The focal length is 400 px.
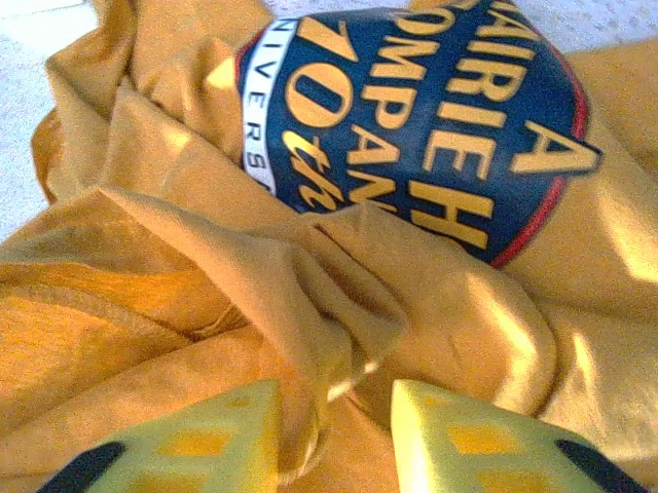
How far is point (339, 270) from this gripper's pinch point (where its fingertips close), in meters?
0.056

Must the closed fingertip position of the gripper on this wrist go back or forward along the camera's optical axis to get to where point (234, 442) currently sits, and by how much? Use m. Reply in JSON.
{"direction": "back", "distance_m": 0.028}

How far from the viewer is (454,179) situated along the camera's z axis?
137 mm

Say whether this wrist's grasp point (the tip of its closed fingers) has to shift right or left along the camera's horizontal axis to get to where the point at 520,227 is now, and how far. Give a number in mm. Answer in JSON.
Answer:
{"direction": "right", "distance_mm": 60}

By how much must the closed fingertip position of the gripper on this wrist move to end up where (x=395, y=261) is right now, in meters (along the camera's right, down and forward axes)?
(0.021, -0.031, 0.049)

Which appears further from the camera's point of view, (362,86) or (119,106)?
(119,106)

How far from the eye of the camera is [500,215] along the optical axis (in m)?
0.132

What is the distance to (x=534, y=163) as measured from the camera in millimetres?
122

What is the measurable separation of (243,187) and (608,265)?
159 millimetres

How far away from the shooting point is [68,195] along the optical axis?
12.03 inches

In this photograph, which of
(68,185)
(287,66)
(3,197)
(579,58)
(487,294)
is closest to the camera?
(487,294)

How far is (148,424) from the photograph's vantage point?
7.0 centimetres

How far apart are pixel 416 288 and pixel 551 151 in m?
0.060

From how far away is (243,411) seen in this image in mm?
75

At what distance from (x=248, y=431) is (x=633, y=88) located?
162 mm

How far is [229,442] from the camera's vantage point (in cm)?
6.6

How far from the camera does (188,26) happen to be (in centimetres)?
27.7

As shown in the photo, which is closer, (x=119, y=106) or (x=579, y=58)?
(x=579, y=58)

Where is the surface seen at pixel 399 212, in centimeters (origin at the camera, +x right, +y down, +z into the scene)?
(2.7, -1.5, 15.9)

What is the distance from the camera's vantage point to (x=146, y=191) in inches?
9.44

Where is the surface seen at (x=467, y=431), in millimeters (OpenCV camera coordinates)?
(24, 32, 71)

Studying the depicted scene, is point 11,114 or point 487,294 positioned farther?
point 11,114

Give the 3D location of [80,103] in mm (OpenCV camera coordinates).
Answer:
(-175, -103, 279)

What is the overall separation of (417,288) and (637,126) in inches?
3.68

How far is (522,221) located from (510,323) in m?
0.033

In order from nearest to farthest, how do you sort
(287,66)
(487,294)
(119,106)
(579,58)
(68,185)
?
1. (487,294)
2. (579,58)
3. (287,66)
4. (119,106)
5. (68,185)

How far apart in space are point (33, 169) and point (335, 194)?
0.391 m
